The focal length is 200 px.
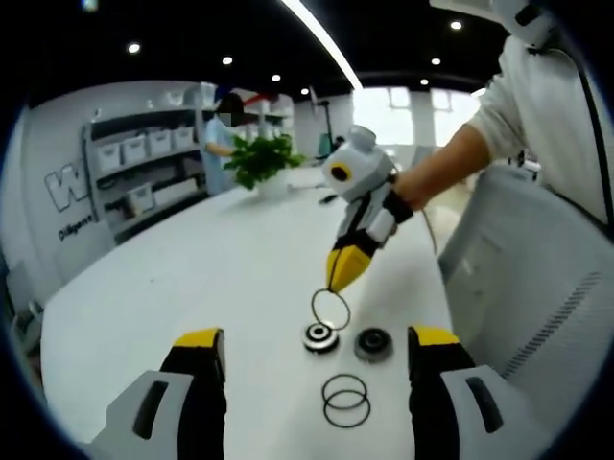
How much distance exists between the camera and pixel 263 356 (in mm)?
208

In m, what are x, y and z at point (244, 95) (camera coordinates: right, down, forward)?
(-1.383, -2.824, 3.251)

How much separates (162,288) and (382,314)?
16.79 inches

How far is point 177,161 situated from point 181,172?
187 millimetres

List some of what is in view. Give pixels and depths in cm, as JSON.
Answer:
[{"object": "potted plant", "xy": [261, 158], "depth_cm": 77.9}, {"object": "wheel", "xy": [318, 337], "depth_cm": 20.7}]

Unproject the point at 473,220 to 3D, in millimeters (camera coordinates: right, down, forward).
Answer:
(279, -25, 274)

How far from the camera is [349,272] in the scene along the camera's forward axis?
0.195 meters

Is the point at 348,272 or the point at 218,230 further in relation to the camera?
the point at 218,230

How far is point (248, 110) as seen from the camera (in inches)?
117.25

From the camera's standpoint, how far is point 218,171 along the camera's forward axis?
158.0cm

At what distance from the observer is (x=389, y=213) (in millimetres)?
204

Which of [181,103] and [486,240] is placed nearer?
[486,240]

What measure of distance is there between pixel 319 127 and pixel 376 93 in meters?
1.804

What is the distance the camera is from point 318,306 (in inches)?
11.00

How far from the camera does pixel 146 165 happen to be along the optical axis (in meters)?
1.781

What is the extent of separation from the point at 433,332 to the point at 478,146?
0.294 meters

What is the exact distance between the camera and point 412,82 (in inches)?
143.41

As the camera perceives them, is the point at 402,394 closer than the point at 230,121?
Yes
